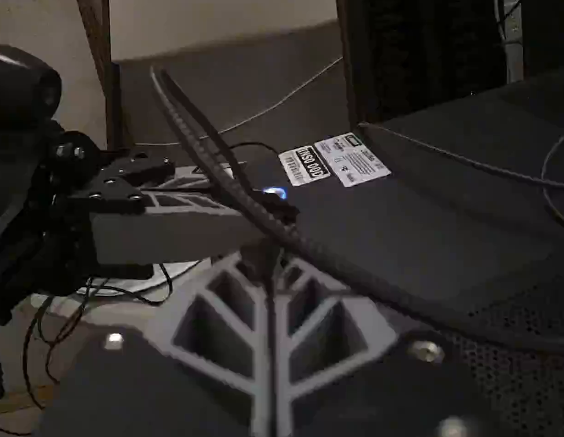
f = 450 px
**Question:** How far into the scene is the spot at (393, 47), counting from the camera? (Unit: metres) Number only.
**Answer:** 1.009

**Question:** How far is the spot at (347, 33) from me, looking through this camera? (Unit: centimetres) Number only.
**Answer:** 64.5

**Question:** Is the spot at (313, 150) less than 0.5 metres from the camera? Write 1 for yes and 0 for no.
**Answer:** 1

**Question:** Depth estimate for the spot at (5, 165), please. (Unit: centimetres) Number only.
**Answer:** 17.3

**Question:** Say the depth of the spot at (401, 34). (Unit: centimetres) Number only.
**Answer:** 99.5

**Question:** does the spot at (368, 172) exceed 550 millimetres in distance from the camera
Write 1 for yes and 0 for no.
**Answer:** 0

